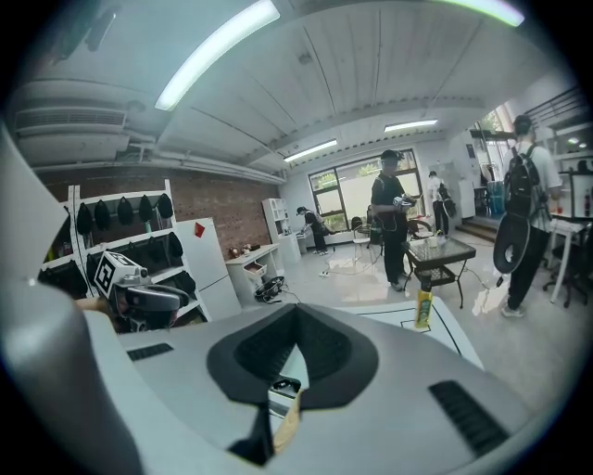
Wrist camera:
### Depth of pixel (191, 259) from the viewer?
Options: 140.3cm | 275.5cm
140.3cm

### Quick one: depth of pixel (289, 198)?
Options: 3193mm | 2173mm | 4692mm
4692mm

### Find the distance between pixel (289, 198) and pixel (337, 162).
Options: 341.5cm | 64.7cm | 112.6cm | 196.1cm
196.1cm

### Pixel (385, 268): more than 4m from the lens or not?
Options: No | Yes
No

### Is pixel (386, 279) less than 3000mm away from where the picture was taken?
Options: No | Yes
Yes

